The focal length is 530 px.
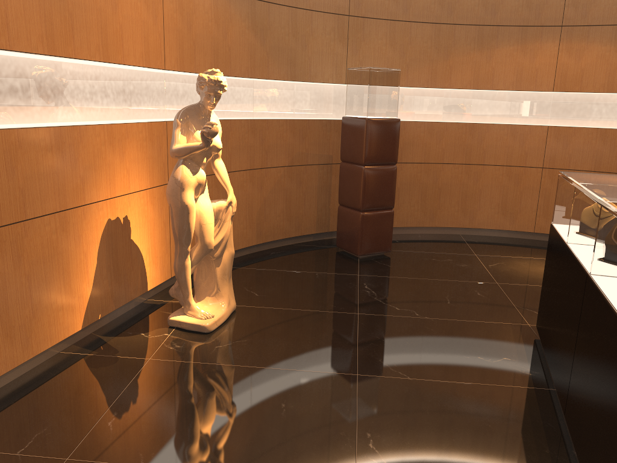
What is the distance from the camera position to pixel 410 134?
6640 mm

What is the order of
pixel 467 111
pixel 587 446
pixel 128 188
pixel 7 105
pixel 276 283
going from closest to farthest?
pixel 587 446
pixel 7 105
pixel 128 188
pixel 276 283
pixel 467 111

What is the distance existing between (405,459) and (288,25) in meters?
4.51

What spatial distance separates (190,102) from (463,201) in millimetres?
3839

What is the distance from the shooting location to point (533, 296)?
4.81 meters

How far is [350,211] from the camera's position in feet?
19.1

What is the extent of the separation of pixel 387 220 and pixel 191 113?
9.33 feet

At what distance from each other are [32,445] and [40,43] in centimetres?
214

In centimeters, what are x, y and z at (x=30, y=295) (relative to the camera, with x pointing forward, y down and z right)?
(313, 38, -163)

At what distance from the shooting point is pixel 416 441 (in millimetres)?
2684

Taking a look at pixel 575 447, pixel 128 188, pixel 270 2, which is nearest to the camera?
pixel 575 447

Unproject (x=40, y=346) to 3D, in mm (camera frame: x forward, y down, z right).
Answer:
(3246, 697, -1627)

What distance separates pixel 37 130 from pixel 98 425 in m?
1.68

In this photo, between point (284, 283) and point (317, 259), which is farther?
point (317, 259)

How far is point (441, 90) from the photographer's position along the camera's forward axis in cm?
657

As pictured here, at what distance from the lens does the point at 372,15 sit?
20.2 feet

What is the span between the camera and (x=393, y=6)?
20.4 ft

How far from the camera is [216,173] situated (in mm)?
3935

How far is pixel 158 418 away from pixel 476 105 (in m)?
5.42

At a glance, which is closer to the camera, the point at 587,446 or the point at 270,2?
the point at 587,446

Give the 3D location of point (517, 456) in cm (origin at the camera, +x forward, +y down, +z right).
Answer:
(259, 109, 102)

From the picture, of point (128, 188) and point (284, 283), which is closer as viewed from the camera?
point (128, 188)

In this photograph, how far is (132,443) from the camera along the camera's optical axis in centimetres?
260
